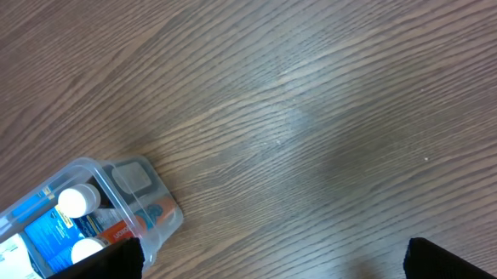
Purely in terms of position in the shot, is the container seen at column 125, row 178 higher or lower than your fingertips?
Higher.
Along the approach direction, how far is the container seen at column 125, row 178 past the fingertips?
7.7 in.
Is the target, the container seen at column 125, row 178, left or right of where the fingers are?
Left.
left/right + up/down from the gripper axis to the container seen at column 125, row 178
6.5 in left and 3.3 in down.
